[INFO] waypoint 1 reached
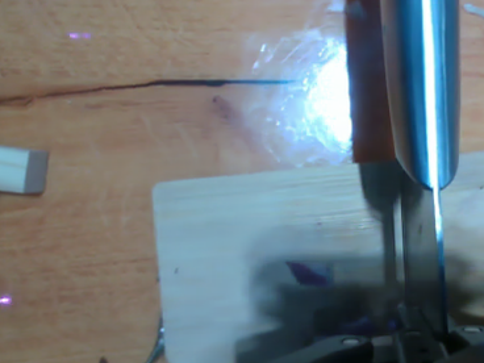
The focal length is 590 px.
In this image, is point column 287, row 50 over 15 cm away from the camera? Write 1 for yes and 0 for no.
1
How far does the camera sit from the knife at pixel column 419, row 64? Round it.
16 cm
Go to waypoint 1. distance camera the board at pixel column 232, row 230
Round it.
27 cm
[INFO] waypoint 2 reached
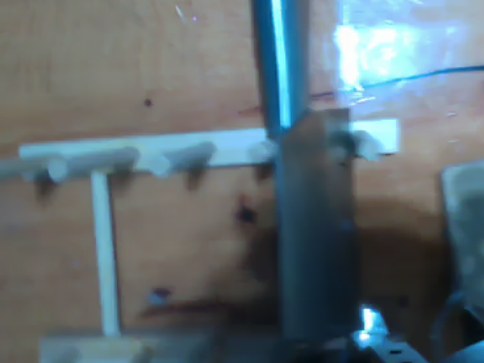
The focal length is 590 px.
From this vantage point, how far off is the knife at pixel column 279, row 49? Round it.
25 cm
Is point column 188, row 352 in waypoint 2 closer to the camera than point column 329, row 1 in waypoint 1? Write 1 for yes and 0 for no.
0
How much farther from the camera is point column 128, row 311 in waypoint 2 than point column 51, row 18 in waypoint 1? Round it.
8 cm
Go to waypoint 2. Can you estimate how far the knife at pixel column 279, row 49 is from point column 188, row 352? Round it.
20 cm
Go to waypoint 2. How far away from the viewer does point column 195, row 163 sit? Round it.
34 cm
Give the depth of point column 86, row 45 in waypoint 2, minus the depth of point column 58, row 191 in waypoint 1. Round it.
6 cm
